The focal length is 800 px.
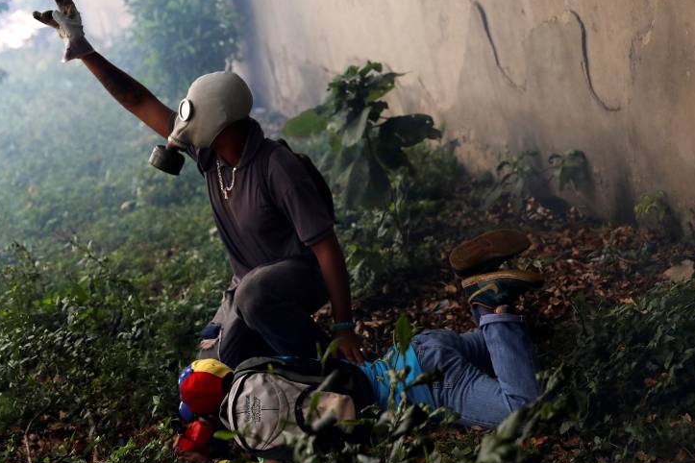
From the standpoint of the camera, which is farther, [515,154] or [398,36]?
[398,36]

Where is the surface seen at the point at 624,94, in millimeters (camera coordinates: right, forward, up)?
(1475, 4261, 730)

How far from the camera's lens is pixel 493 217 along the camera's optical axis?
5.21 meters

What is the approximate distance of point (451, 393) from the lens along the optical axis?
313cm

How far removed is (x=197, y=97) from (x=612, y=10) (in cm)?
228

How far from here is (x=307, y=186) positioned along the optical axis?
3.19m

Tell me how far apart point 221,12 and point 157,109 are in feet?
24.5

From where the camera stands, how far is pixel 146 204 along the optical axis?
7668 millimetres

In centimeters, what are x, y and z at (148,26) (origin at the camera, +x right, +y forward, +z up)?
(-271, 1086, 280)

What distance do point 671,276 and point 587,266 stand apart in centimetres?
44

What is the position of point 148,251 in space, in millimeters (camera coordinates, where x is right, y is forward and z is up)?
(-1576, 6342, -156)

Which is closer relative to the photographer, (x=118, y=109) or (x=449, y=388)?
(x=449, y=388)

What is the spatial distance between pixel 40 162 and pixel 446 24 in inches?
268

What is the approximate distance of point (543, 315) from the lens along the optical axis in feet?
12.3

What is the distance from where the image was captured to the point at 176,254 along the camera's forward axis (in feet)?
20.1

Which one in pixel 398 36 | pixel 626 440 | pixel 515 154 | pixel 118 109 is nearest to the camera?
pixel 626 440

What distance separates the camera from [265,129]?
9987mm

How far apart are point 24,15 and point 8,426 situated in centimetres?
2635

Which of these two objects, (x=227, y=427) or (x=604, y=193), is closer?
(x=227, y=427)

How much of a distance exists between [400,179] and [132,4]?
7.47 m

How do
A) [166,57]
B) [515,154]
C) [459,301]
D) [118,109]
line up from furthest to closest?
[118,109], [166,57], [515,154], [459,301]

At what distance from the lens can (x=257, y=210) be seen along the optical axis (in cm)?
329

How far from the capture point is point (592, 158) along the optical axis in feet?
15.4
